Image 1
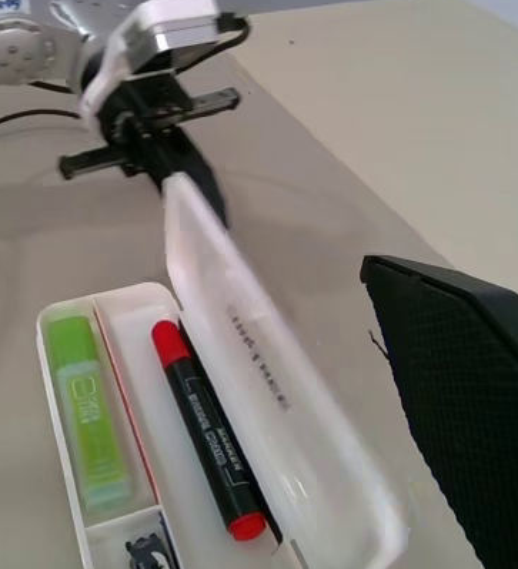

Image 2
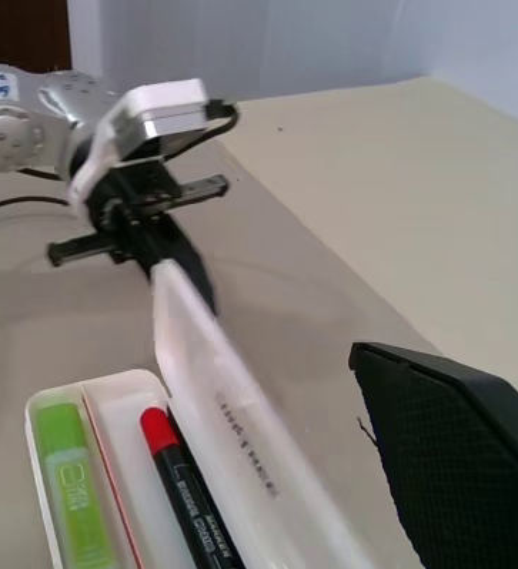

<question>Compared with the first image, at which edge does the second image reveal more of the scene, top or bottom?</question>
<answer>top</answer>
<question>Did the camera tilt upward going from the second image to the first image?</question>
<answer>no</answer>
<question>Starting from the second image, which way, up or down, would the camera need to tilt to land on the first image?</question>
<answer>down</answer>
